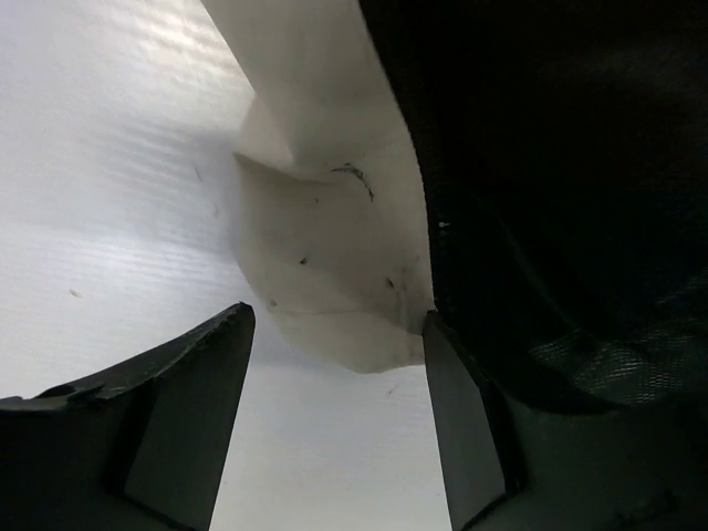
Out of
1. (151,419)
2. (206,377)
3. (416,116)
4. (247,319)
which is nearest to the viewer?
(151,419)

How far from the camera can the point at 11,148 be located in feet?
0.471

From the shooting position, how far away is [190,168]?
0.504ft

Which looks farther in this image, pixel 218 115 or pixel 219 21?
pixel 218 115

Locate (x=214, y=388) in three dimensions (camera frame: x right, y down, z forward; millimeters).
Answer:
(-37, 31, 114)

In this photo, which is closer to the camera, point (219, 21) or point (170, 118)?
point (219, 21)

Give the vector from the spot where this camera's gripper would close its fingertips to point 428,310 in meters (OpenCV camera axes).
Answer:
(0.033, -0.002, 0.007)

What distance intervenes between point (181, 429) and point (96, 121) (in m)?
0.109

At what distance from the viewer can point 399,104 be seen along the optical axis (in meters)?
0.124

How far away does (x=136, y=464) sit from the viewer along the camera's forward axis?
75mm

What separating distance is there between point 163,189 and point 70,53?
0.159 feet

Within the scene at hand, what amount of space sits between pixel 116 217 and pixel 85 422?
117mm

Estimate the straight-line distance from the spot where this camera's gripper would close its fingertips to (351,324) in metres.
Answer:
0.008

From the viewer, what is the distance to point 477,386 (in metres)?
0.085

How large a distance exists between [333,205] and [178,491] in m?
0.088

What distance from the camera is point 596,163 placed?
141mm

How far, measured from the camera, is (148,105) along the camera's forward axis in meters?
0.143

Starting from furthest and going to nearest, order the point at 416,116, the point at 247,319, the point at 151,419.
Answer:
the point at 247,319 → the point at 416,116 → the point at 151,419

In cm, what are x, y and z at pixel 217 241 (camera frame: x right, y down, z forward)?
(-5.3, -1.1, 16.7)

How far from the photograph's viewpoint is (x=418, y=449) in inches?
9.21

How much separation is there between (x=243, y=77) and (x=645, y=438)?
5.68 inches

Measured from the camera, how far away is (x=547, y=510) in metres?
0.062

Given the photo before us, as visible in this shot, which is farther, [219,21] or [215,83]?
[215,83]

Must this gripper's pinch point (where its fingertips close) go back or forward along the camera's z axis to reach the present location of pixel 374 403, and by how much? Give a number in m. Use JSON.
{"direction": "forward", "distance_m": 0.065}

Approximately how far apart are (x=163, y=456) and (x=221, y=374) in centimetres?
3.6

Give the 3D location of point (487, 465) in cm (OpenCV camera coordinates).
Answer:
(2.5, 3.6, 8.0)

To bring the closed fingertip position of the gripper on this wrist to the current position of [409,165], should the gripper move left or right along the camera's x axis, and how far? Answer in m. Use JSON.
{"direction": "right", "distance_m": 0.023}
